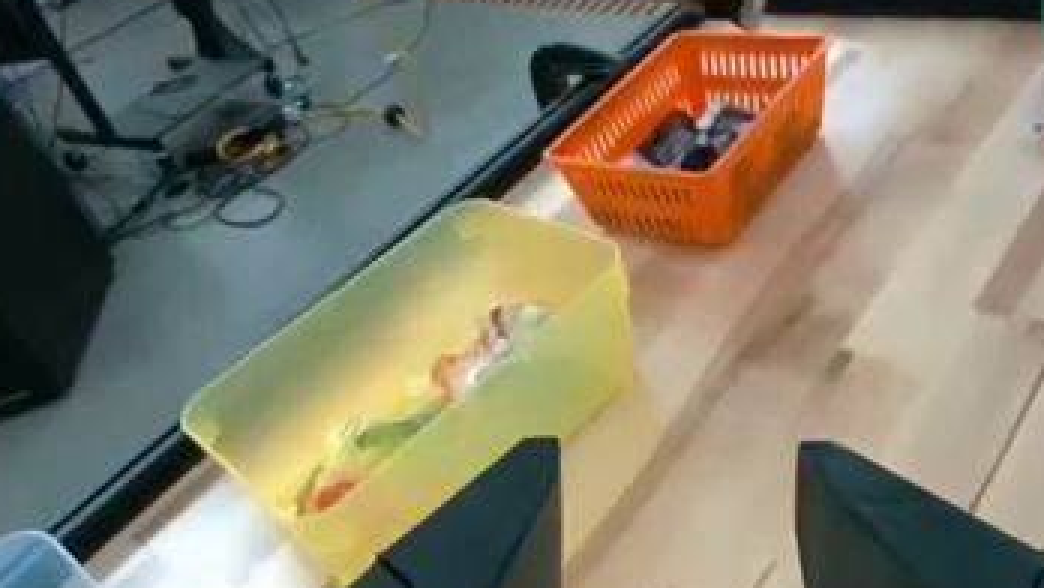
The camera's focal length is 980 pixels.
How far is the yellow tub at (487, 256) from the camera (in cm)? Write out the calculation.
True size ~ 20.8 cm
Edges: (262, 502), (612, 244)
Apparent size = sqrt((612 - 262)**2 + (502 - 244)**2) = 435 px
Distance from the camera = focal length * true size / apparent size = 980 * 20.8 / 435 = 46.9 cm
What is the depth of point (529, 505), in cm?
8.5
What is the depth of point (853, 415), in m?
0.411
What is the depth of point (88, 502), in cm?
48.7
